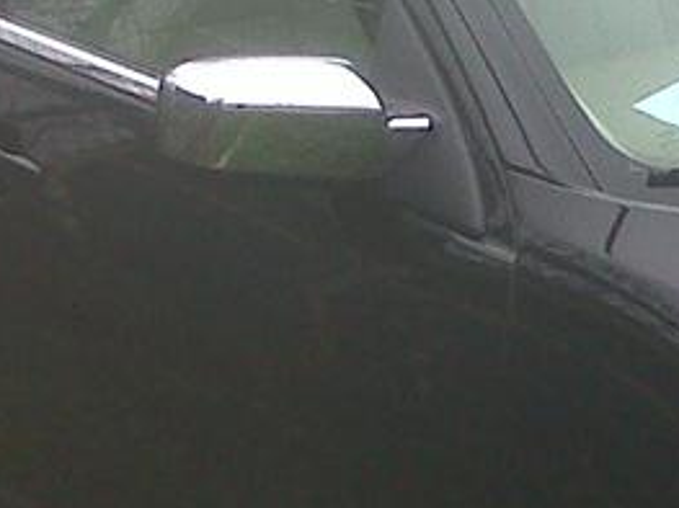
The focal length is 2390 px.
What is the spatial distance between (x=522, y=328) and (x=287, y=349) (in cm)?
39

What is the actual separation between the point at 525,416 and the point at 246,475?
0.52m

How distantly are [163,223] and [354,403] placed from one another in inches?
16.4

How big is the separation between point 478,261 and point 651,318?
0.82 feet

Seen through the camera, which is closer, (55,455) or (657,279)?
(657,279)

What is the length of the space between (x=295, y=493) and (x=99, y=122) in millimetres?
607

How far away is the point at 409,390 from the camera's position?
2.86 m

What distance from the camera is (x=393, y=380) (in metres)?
2.88

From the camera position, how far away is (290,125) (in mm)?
2783

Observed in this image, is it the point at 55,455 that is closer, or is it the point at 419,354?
the point at 419,354

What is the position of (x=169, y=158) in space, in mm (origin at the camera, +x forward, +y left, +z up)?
(3108, 222, 124)

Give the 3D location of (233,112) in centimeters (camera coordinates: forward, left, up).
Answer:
(278, 12, 17)

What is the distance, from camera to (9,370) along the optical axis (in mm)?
3511

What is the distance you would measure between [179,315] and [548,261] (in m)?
0.63

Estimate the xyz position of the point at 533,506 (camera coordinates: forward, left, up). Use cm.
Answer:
(272, -22, -29)

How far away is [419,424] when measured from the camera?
2.85m

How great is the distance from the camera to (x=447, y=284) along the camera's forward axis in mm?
2809

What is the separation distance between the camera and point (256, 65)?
111 inches

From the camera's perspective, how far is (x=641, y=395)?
8.55ft

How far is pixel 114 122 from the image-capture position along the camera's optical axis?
325 centimetres

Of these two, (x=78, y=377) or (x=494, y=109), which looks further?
(x=78, y=377)
